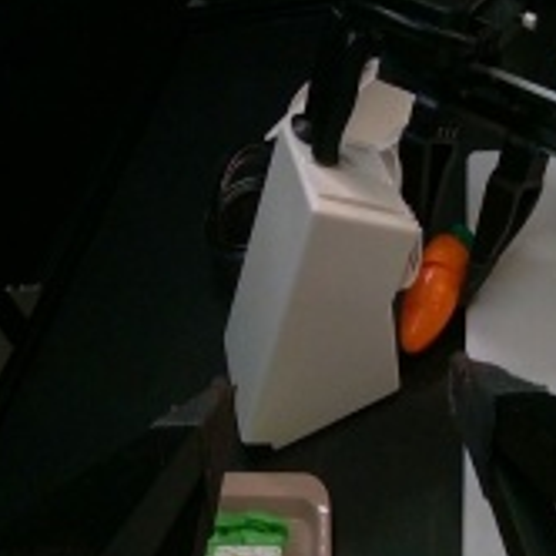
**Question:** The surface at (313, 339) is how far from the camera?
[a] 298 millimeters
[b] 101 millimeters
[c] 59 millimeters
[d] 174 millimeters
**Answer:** [a]

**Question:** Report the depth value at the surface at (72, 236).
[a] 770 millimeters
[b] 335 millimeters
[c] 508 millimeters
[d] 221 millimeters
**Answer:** [c]

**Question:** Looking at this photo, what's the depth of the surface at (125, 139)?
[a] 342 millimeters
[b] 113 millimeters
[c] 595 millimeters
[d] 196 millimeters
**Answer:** [c]

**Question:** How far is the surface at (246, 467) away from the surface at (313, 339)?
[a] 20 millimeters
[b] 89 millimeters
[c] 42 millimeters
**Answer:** [b]

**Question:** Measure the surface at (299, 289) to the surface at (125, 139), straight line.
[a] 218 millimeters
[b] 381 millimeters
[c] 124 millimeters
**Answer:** [b]

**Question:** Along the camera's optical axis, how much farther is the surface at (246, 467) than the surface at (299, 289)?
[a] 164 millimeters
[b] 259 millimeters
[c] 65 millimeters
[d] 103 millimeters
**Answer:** [c]

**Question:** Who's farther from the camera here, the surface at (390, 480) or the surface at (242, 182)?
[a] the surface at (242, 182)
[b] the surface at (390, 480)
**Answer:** [a]

